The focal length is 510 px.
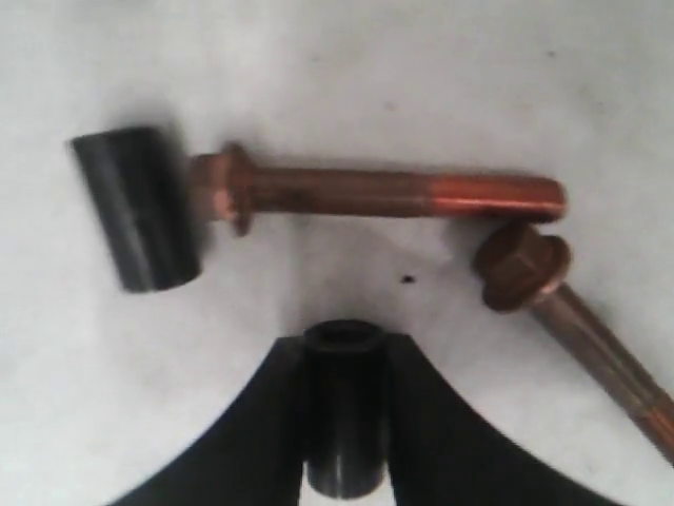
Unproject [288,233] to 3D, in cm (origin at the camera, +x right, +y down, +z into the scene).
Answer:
(-1.0, 0.0, 11.8)

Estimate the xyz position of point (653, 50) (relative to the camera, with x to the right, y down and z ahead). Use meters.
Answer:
(0.066, -0.038, 0.106)

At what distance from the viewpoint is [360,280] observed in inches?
4.71

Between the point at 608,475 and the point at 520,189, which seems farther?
the point at 608,475

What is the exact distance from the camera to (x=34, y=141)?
0.116 m

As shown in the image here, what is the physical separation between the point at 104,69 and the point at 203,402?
0.081 metres

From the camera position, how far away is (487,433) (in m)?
0.077

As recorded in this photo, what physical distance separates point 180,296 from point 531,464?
84 mm

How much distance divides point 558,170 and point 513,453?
6.4 cm

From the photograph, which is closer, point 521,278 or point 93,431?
point 521,278

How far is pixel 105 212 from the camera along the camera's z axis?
107 millimetres

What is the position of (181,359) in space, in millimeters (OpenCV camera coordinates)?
(-36, 31, 126)

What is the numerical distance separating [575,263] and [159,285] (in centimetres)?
9.2

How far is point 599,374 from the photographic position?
4.46 inches

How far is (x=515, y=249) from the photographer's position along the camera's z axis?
100 mm

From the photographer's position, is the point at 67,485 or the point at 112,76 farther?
the point at 67,485

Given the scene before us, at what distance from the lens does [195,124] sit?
11.3cm

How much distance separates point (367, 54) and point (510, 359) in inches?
3.03

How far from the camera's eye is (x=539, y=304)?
10.7 cm

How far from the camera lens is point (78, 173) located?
118 millimetres

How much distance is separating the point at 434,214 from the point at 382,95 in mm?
28
